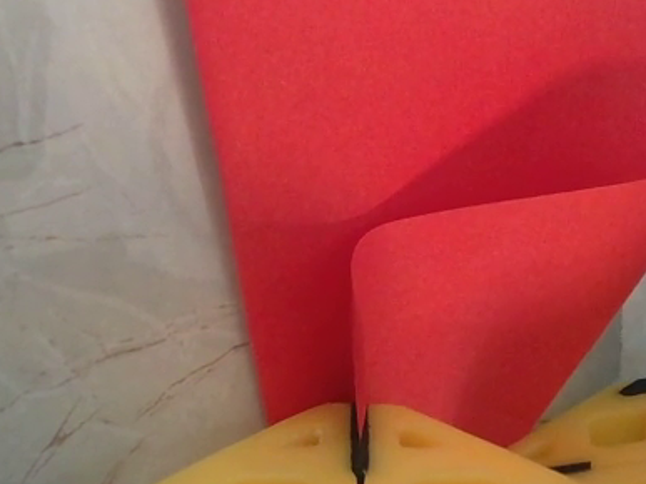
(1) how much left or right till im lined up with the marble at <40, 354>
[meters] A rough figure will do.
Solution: left 0.03 meters
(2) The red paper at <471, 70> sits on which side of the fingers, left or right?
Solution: right
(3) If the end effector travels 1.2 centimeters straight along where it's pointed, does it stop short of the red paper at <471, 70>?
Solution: yes
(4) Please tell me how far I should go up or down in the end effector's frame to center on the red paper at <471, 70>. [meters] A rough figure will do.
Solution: up 0.05 meters
